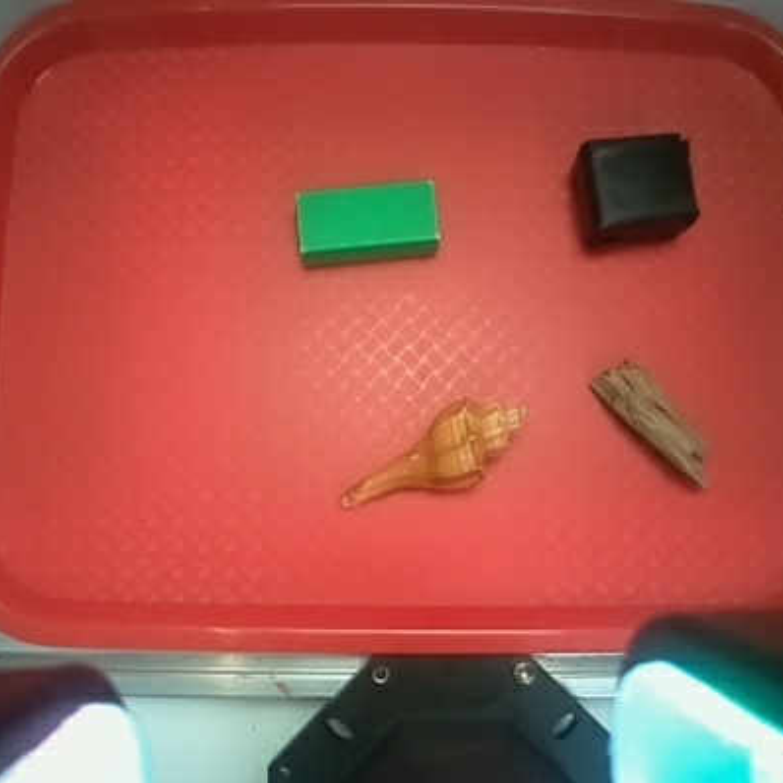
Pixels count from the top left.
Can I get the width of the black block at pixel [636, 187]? about 5 cm
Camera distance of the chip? about 28 cm
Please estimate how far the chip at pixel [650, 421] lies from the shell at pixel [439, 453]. about 9 cm
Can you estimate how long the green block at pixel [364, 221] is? about 6 cm
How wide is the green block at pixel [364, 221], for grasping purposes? about 3 cm
